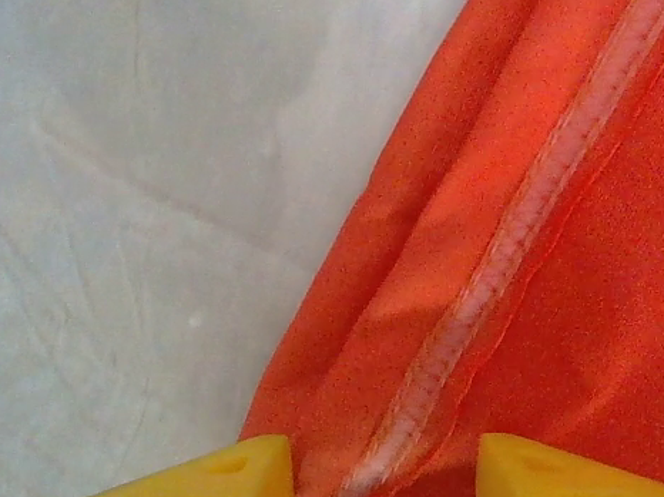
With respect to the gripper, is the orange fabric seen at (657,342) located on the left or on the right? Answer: right
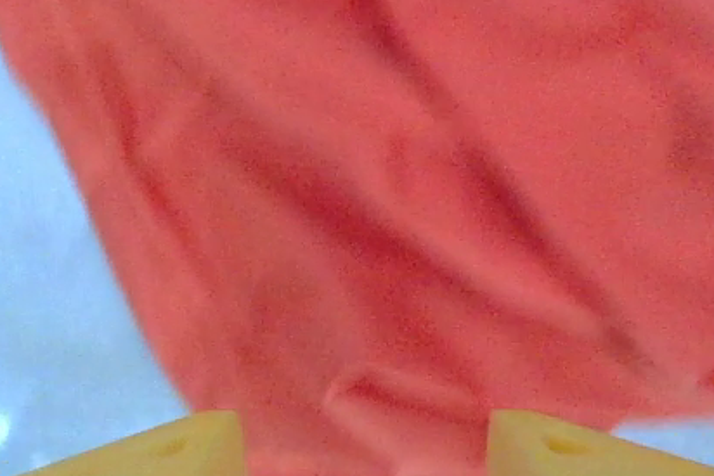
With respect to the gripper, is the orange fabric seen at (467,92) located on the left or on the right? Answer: right
